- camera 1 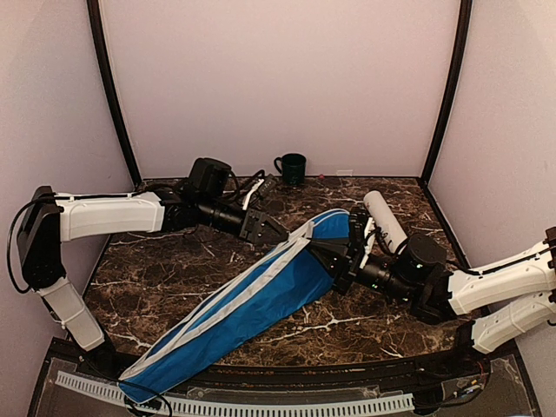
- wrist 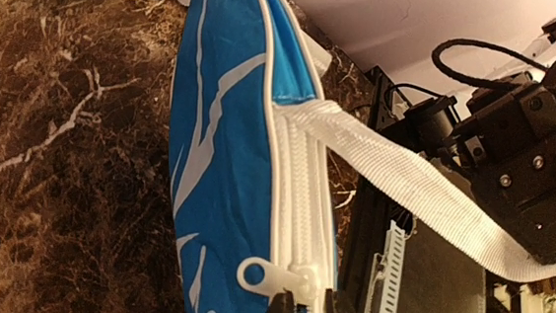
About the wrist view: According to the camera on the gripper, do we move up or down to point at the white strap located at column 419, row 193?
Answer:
Up.
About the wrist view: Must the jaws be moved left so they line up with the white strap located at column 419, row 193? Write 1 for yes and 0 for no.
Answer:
0
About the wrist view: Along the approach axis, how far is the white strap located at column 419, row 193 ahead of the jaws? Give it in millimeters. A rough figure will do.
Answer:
About 29 mm.
